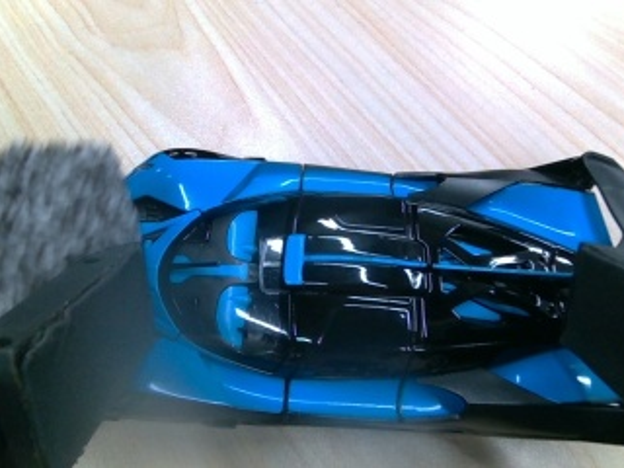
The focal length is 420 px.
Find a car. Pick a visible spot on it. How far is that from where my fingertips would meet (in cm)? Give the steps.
Where the fingertips would meet: pixel (350, 266), depth ≈ 11.2 cm
Car: pixel (361, 289), depth ≈ 8.9 cm
Ahead = object depth − fingertip depth = 8.9 − 11.2 = -2.3 cm
Right of the fingertips ≈ 0.1 cm
Down from the fingertips ≈ 0.3 cm
Total distance = √(ahead² + right² + down²) = √((-2.3)² + 0.1² + 0.3²) = 2.3 cm
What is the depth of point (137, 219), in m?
0.10
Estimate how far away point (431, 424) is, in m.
0.09
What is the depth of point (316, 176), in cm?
11.0
